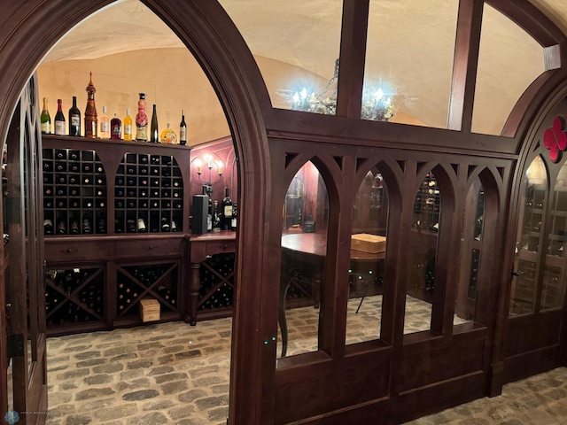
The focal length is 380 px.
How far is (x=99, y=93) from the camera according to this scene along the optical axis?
14.4 feet

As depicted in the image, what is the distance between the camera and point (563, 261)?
3.39 meters

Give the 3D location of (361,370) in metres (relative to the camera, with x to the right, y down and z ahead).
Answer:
(0.49, 0.99, 2.40)

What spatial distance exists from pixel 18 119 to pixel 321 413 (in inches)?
87.0

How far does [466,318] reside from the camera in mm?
3529

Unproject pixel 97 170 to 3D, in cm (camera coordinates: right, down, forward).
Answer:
(-191, -43, 391)

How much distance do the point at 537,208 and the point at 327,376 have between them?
237 cm

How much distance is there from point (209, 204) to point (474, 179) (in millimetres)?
3074

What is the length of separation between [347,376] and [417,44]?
294 centimetres

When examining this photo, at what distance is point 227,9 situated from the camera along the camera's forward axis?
117 inches

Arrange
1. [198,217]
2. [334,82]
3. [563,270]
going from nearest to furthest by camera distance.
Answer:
[334,82]
[563,270]
[198,217]

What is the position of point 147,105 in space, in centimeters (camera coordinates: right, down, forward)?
(-164, -129, 462)

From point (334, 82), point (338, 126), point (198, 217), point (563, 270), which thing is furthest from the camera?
point (198, 217)

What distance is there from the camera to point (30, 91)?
78.3 inches

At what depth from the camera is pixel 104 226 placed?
3.88m

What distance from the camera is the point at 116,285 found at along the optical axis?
394 cm

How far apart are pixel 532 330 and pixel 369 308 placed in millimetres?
1743

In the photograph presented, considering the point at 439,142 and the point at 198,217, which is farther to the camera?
the point at 198,217

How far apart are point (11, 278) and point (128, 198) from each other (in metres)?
2.27

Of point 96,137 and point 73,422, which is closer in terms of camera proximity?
point 73,422

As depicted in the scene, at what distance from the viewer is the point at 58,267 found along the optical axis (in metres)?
3.66

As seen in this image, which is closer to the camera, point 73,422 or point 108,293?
point 73,422

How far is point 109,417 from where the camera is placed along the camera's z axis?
8.25 ft
